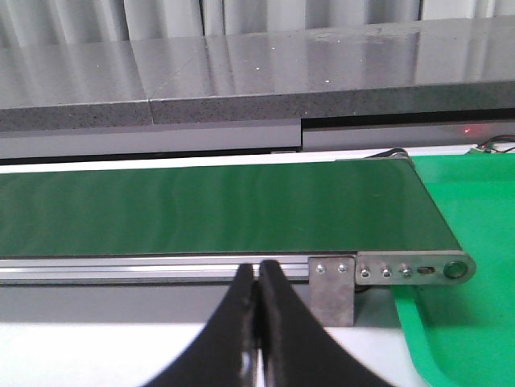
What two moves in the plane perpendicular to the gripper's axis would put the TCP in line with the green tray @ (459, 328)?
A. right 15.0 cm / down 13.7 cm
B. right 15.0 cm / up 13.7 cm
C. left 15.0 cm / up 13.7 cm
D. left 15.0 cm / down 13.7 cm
A.
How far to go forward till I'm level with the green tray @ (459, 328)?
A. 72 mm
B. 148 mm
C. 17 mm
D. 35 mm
B.
